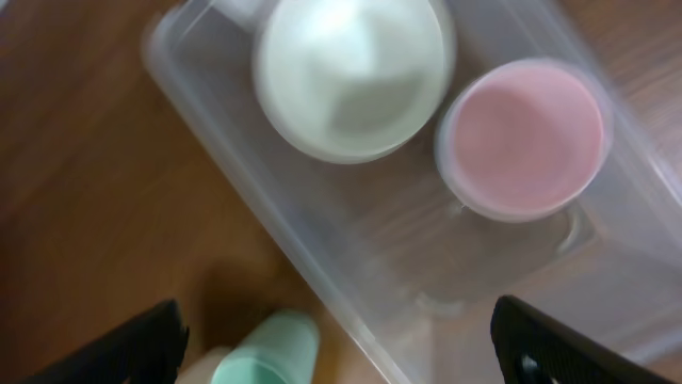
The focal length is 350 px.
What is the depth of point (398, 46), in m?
0.24
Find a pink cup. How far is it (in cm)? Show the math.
Location: (524, 137)
Endpoints: (477, 81), (576, 197)
Apparent size = sqrt((576 - 477)**2 + (197 - 81)**2) = 153 px
Physical size ~ 7.8 cm
Distance from the camera = focal length * physical size / apparent size = 350 * 7.8 / 153 = 17.8 cm
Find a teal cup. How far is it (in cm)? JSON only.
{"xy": [273, 357], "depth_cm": 25.6}
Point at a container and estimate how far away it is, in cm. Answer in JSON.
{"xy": [408, 265], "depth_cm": 31.1}
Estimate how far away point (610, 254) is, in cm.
27.5
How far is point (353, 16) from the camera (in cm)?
22.3
